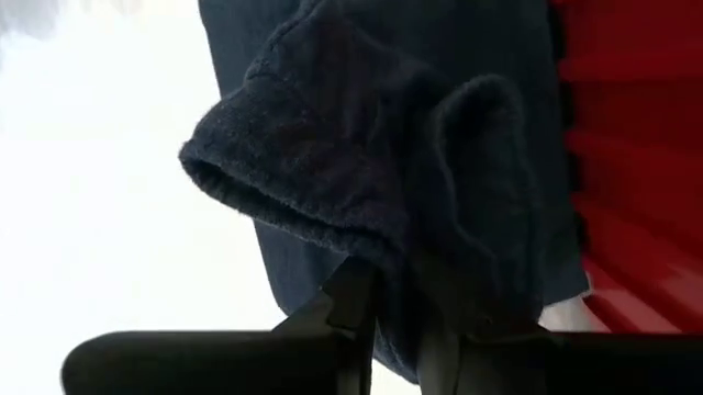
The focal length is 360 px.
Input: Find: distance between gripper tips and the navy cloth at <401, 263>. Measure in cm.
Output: 1.6
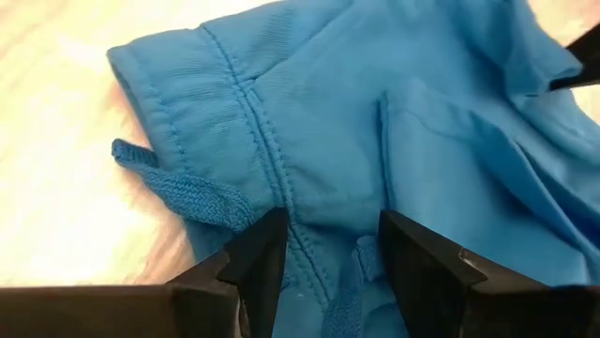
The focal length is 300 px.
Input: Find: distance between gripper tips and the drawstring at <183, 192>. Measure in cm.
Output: 5.2
